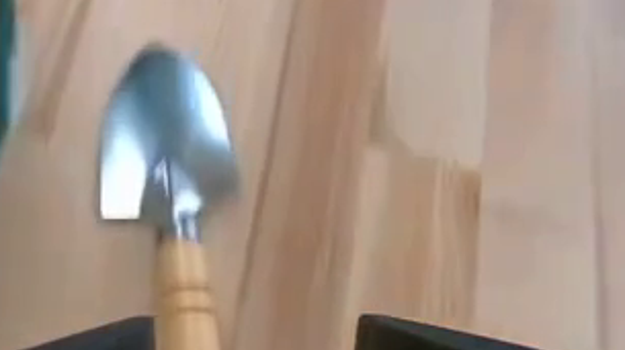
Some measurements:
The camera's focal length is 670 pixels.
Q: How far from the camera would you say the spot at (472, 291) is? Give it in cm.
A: 23.8 centimetres
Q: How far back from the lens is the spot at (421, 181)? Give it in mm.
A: 253 millimetres
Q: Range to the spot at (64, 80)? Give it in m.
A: 0.233 metres
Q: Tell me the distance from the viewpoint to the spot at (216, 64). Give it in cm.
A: 25.3 centimetres
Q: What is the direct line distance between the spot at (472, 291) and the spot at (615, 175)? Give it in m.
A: 0.081 metres
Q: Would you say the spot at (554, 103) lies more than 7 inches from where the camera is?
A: yes
